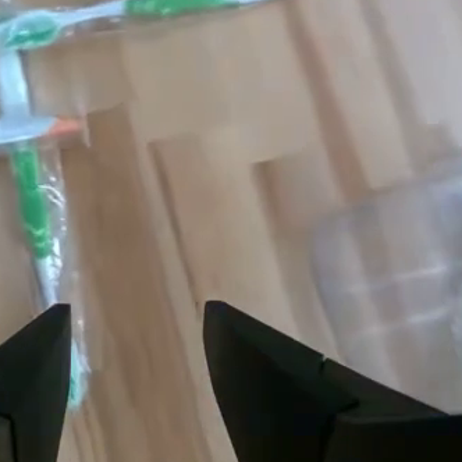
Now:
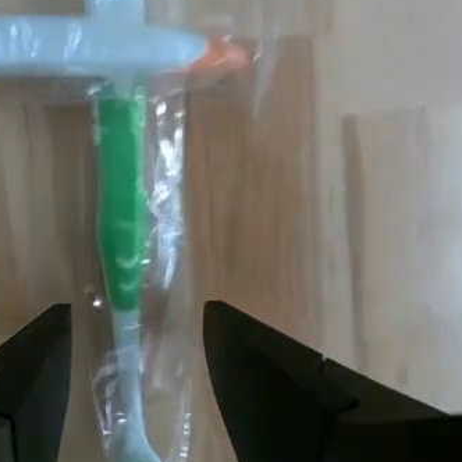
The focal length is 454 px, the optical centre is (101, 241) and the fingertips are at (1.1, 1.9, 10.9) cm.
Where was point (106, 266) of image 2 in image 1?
[27, 236]
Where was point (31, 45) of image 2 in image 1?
out of view
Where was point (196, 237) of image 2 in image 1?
[78, 219]
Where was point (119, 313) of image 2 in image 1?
[39, 260]
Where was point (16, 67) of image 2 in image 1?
out of view
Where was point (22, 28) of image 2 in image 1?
out of view
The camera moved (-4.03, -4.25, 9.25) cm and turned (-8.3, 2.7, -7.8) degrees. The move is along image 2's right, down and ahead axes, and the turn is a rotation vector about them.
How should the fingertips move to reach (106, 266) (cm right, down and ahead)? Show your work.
Same point in image 1: (27, 236)
Lens distortion: small
Corrected for the turn = (27, 236) rotated by (8.3, -2.7, 7.8) degrees = (10, 158)
Parallax in y = 158 - 266 = -108 px
Pixels from centre = 158 - 241 = -83 px
Depth = (focal length * move down - pixels from centre * move ahead) / parallax = (454 * (-4.25) - (-83) * 9.25) / (-108) = (-1929.5 - (-767.75)) / (-108) = -1161.75 / (-108) = 10.8 cm
Right of the camera = (x - centre x) * depth / focal length = (106 - 101) * 10.8 / 454 = 0.1 cm
Down from the camera = (y - centre y) * depth / focal length = (266 - 241) * 10.8 / 454 = 0.6 cm
From the fingertips = (right, down, depth) - fingertips = (0.1, 0.6, 10.8) - (1.1, 1.9, 10.9) = (-1.0, -1.3, -0.1) cm
Between the fingers? maybe
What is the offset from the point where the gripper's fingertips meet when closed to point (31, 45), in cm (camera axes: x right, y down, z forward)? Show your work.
Same point in image 1: out of view, so can't triangulate
Depth by eye ≈ 9.8 cm
Right of the camera = (x - centre x) * depth / focal length = (31 - 101) * 9.8 / 454 = -1.5 cm
Down from the camera = (y - centre y) * depth / focal length = (45 - 241) * 9.8 / 454 = -4.2 cm
From the fingertips = (right, down, depth) - fingertips = (-1.5, -4.2, 9.8) - (1.1, 1.9, 10.9) = (-2.6, -6.1, -1.1) cm
Between the fingers? no
